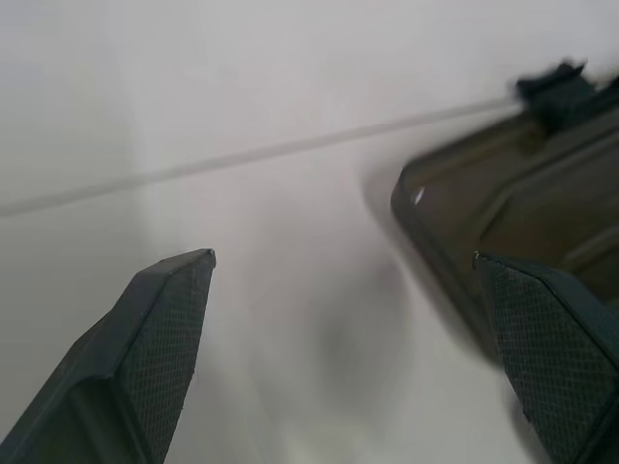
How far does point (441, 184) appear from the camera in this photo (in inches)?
5.50

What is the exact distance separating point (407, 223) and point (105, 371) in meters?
0.107

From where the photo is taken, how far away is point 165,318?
70 millimetres

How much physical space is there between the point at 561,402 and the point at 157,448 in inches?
2.78

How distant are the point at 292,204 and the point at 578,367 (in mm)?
100

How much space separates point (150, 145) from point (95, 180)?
0.025 m

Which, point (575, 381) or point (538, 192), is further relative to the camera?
point (538, 192)

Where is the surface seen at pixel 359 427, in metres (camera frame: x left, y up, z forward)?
(-0.015, -0.057, 0.111)

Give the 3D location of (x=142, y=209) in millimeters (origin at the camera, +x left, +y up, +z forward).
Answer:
(60, 9, 140)

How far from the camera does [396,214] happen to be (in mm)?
139

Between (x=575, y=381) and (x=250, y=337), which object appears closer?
(x=575, y=381)

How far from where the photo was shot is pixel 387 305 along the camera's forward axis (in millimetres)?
126

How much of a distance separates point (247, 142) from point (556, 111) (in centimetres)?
13.0

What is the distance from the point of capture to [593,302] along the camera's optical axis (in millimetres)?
67

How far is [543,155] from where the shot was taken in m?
0.150

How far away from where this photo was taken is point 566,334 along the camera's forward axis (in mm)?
65

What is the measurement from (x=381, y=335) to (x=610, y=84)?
160 mm

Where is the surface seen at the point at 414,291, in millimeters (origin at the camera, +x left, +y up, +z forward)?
(-36, -20, 129)

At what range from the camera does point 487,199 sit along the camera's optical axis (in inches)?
5.37

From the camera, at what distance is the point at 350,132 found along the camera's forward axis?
158 millimetres

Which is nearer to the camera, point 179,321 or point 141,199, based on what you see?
point 179,321
